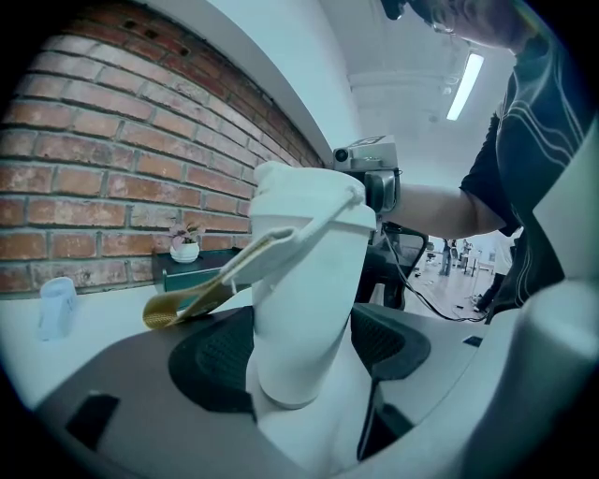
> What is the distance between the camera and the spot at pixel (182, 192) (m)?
Around 0.280 meters
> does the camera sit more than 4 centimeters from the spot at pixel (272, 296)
Yep
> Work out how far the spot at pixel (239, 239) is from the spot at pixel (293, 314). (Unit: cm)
Around 44.6 centimeters
